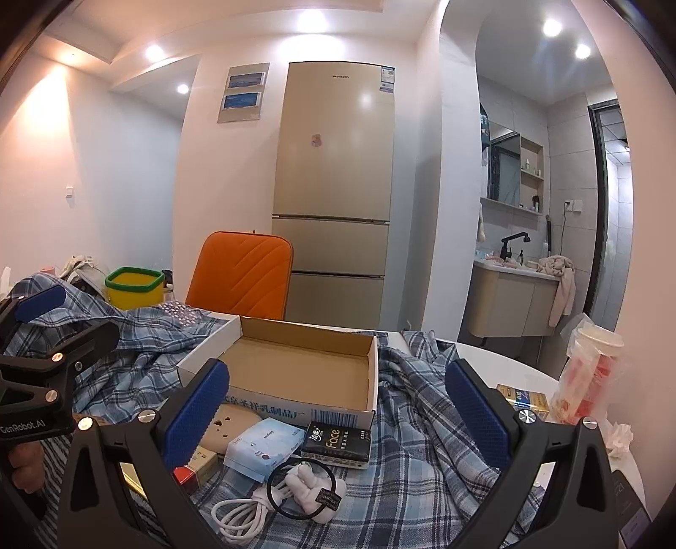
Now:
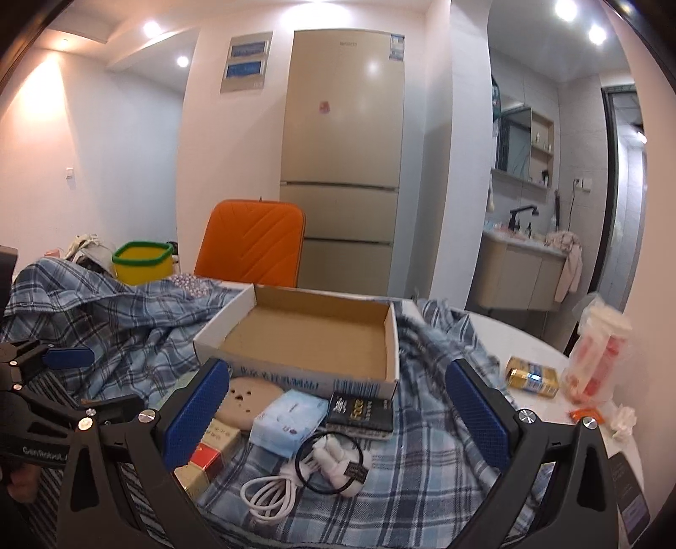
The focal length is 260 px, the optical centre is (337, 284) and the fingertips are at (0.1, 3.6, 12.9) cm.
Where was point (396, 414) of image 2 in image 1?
[374, 443]
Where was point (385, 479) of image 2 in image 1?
[360, 508]
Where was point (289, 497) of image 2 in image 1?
[259, 519]
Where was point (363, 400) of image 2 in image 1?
[340, 429]
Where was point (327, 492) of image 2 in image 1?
[299, 517]
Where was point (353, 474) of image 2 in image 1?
[324, 501]
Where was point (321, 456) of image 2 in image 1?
[293, 482]
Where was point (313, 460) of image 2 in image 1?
[286, 486]
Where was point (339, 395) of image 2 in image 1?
[316, 424]
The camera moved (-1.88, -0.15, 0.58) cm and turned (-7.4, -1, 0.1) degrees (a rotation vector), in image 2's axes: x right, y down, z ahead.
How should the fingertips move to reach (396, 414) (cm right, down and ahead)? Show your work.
Same point in image 1: (374, 443)
Lens distortion: large, but it has little effect on this depth
Corrected for the turn = (374, 443) rotated by (7.4, 1, -0.1) degrees = (376, 400)
Parallax in x = 376 - 396 = -20 px
Pixels from centre = 376 - 337 = 39 px
Depth = (focal length · move right - pixels from centre · move ahead) / parallax = (260 · (-1.88) - 39 · 0.58) / (-20) = (-488.8 - 22.62) / (-20) = -511.42 / (-20) = 25.6 cm
Right of the camera ≈ 6.5 cm
Down from the camera ≈ 14.2 cm
Offset = (right, down, depth) - fingertips = (6.5, 14.2, 25.6) - (0.1, 3.6, 12.9) = (6.4, 10.6, 12.7) cm
Between the fingers? no
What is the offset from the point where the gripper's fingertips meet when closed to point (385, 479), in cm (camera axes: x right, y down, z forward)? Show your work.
Same point in image 1: (360, 508)
Lens distortion: too large to triangulate
Depth by eye ≈ 17.5 cm
Right of the camera ≈ 4.2 cm
Down from the camera ≈ 16.9 cm
Offset = (right, down, depth) - fingertips = (4.2, 16.9, 17.5) - (0.1, 3.6, 12.9) = (4.1, 13.3, 4.6) cm
Between the fingers? no
